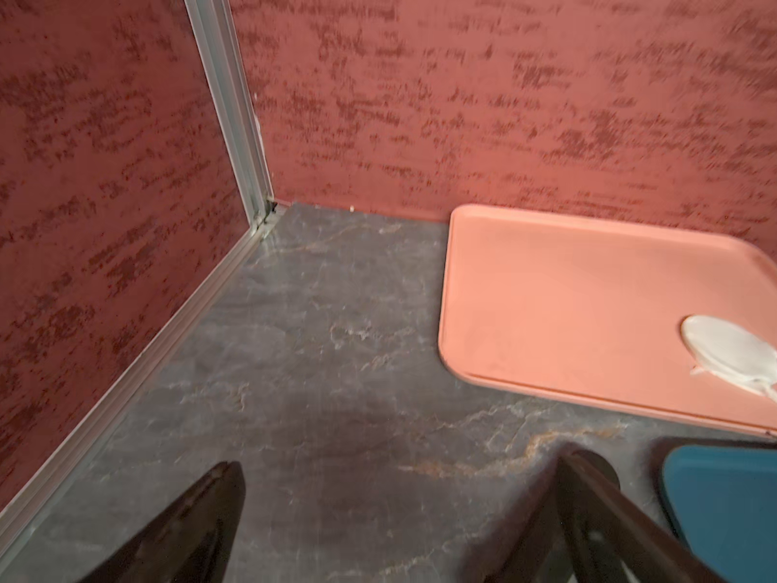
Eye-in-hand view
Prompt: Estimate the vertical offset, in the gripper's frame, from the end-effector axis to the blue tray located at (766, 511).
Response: down by 12.9 cm

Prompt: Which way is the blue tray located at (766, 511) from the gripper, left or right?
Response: right

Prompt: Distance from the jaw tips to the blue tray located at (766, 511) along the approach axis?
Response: 6.6 cm

